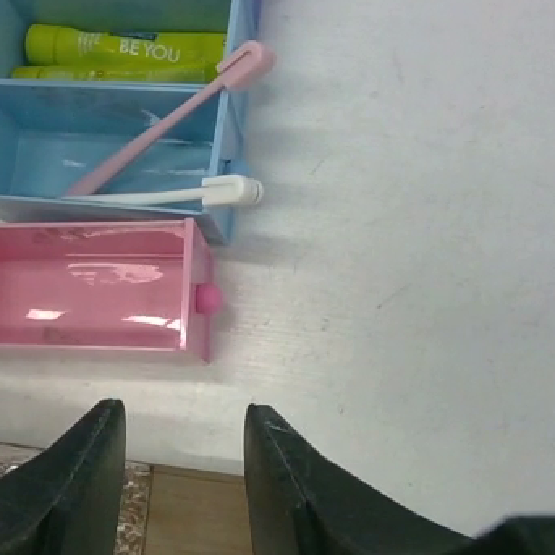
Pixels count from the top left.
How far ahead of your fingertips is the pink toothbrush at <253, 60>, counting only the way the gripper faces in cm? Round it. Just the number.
24
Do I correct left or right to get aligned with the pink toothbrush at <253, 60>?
right
